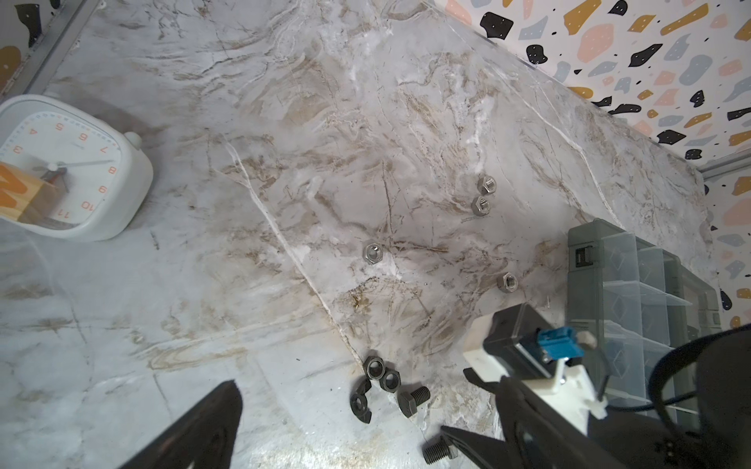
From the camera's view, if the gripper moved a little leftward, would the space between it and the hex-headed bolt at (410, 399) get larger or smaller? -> larger
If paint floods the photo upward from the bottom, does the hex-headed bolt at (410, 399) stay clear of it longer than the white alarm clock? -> no
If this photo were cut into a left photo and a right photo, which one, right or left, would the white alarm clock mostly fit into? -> left
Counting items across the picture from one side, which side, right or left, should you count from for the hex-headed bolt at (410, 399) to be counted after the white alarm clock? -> left
